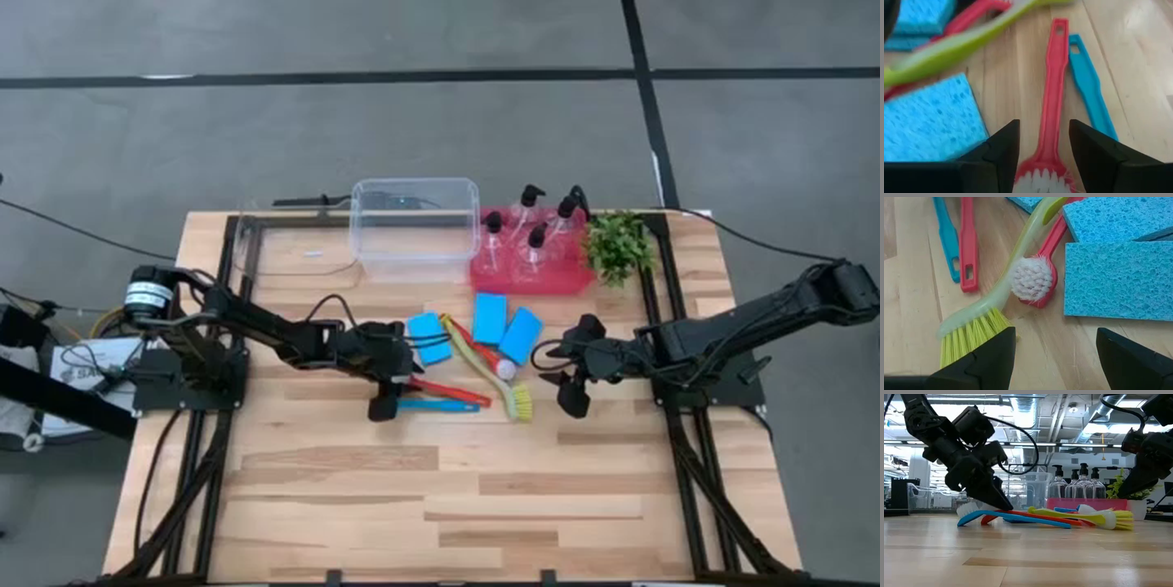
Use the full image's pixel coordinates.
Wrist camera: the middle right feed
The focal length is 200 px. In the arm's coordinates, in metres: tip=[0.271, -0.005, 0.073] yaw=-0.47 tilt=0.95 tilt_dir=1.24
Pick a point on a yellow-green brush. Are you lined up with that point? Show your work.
Yellow-green brush: at (1002, 287)
Spot straight below the gripper: (1066, 371)
Error right in the image ≈ -0.049 m
Error up in the image ≈ 0.063 m
Image right, in the arm's axes = (cos(yaw), sin(yaw)) = (cos(-0.47), sin(-0.47)) = (0.892, -0.453)
Image up, in the arm's axes = (-sin(yaw), cos(yaw)) = (0.453, 0.892)
Move = error right * image right + error up * image up = -0.049 * (0.892, -0.453) + 0.063 * (0.453, 0.892) = (-0.015, 0.078) m
Target = tip + move = (0.271, -0.005) + (-0.015, 0.078) = (0.256, 0.073) m
Length of the move = sqrt((-0.015)^2 + 0.078^2) = 0.079 m
Lined up (within 0.02 m)? 0.079 >= 0.02, so no
